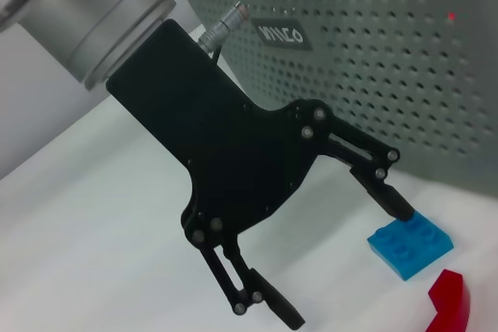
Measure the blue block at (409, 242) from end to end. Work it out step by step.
True span ~ 3.2 cm
Endpoints: (384, 260), (435, 225)
Span in pixels = sqrt((435 - 384)**2 + (260 - 225)**2) = 62 px
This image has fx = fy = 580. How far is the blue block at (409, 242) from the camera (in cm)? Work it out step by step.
Distance from the camera = focal length * true span / span in pixels = 580 * 3.2 / 62 = 29.9 cm
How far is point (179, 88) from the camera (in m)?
0.255
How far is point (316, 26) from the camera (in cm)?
30.9
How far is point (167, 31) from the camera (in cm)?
24.7
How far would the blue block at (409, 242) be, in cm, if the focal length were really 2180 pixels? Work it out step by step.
Distance from the camera = focal length * true span / span in pixels = 2180 * 3.2 / 62 = 112.5 cm
